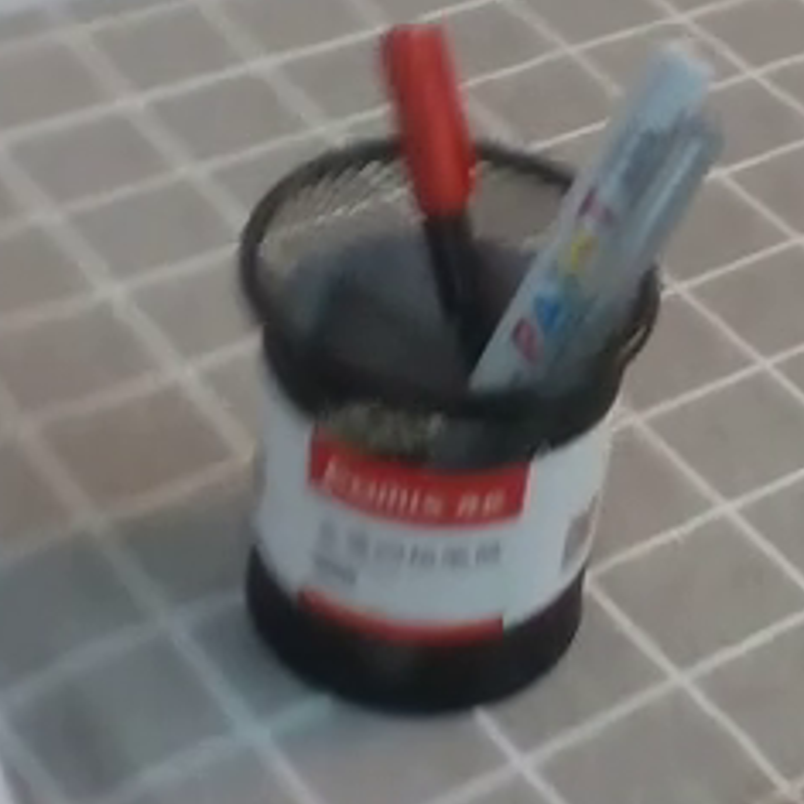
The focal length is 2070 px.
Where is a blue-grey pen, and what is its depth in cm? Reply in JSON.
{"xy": [593, 210], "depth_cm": 43.5}
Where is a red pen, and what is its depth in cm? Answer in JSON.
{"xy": [429, 128], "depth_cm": 45.0}
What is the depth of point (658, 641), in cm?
50.4
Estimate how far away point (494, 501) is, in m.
0.43
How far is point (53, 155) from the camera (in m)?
0.63
